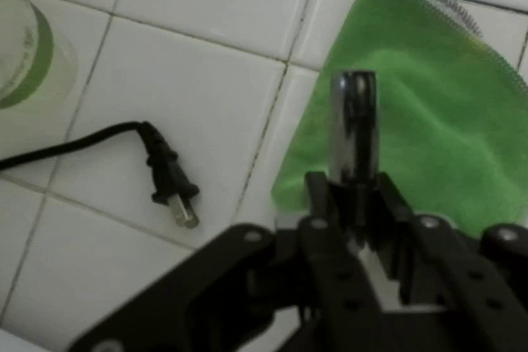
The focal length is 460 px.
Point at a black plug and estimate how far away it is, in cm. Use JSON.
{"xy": [177, 190], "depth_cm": 23.9}
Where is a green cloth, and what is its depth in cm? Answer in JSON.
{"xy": [461, 158], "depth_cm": 20.9}
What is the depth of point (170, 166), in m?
0.245
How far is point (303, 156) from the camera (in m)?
0.220
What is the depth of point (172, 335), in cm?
8.8
